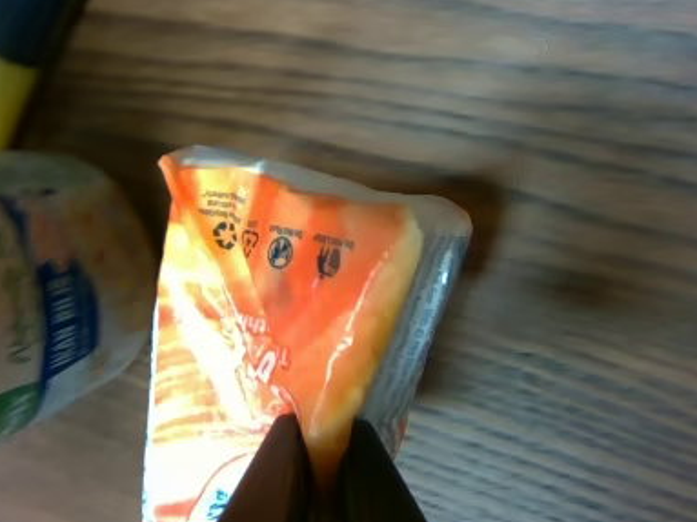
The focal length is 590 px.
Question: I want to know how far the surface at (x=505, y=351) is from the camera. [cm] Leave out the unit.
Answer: 13.0

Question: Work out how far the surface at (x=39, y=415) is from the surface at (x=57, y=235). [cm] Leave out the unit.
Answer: 3.9

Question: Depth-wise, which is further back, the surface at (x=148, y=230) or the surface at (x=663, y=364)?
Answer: surface at (x=148, y=230)

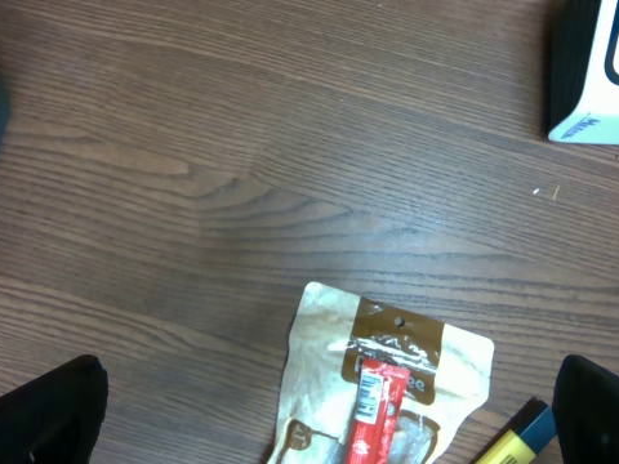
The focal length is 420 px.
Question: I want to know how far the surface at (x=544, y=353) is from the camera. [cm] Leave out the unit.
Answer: 32.3

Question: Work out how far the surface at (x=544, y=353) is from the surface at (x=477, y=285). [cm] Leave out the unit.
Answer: 7.6

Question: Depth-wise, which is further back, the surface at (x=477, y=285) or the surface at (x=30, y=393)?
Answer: surface at (x=477, y=285)

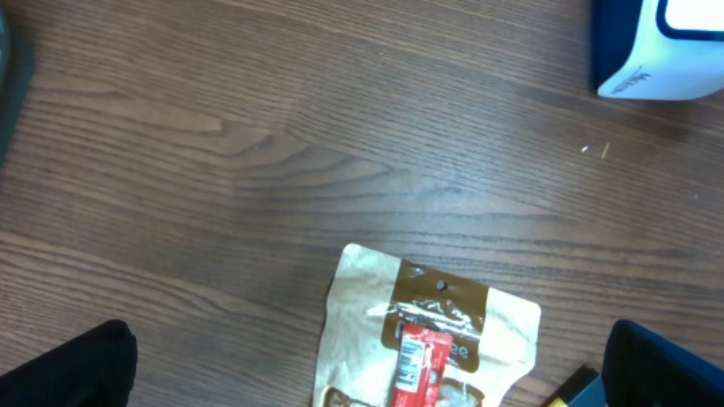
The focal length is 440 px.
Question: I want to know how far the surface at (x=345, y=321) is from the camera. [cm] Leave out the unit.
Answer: 31.2

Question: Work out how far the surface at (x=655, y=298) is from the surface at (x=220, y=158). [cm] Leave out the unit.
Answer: 34.8

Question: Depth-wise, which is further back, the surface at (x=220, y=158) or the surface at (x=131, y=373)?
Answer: surface at (x=220, y=158)

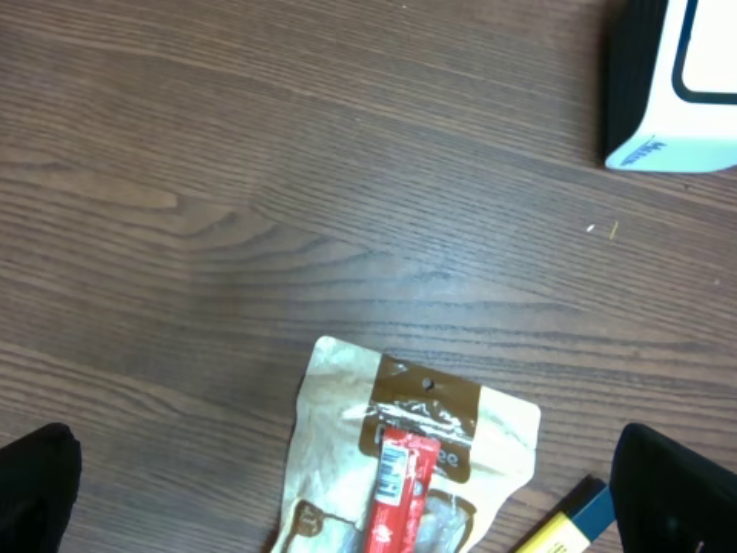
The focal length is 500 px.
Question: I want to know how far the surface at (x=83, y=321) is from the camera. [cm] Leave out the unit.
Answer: 31.3

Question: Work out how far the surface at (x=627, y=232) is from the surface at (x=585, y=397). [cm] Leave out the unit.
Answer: 11.5

